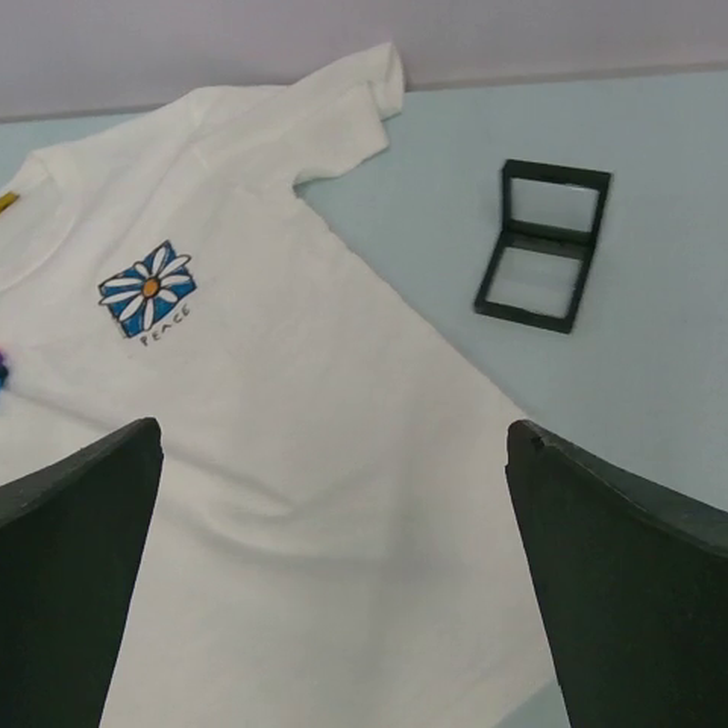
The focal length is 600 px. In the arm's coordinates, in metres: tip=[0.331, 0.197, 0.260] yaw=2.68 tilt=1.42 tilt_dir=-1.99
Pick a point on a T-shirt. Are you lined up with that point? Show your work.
T-shirt: pixel (334, 580)
Going straight down, the gripper lands at: (443, 592)
Gap right in the image: about -0.066 m
Gap up in the image: about 0.010 m
Image right, in the arm's axes = (cos(yaw), sin(yaw)) = (cos(2.68), sin(2.68)) = (-0.895, 0.445)
Image up, in the arm's axes = (-sin(yaw), cos(yaw)) = (-0.445, -0.895)
Move = gap right * image right + gap up * image up = -0.066 * (-0.895, 0.445) + 0.010 * (-0.445, -0.895) = (0.055, -0.038) m
Target = tip + move = (0.331, 0.197) + (0.055, -0.038) = (0.386, 0.159) m
Distance to move = sqrt(0.055^2 + (-0.038)^2) = 0.067 m
Lined up (within 0.02 m)? 0.067 >= 0.02, so no
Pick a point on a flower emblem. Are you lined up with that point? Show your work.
Flower emblem: pixel (144, 291)
Going straight down, the gripper lands at: (443, 592)
Gap right in the image: about -0.229 m
Gap up in the image: about 0.249 m
Image right, in the arm's axes = (cos(yaw), sin(yaw)) = (cos(2.68), sin(2.68)) = (-0.895, 0.445)
Image up, in the arm's axes = (-sin(yaw), cos(yaw)) = (-0.445, -0.895)
Move = gap right * image right + gap up * image up = -0.229 * (-0.895, 0.445) + 0.249 * (-0.445, -0.895) = (0.094, -0.325) m
Target = tip + move = (0.331, 0.197) + (0.094, -0.325) = (0.425, -0.128) m
Distance to move = sqrt(0.094^2 + (-0.325)^2) = 0.338 m
Lined up (within 0.02 m)? 0.338 >= 0.02, so no
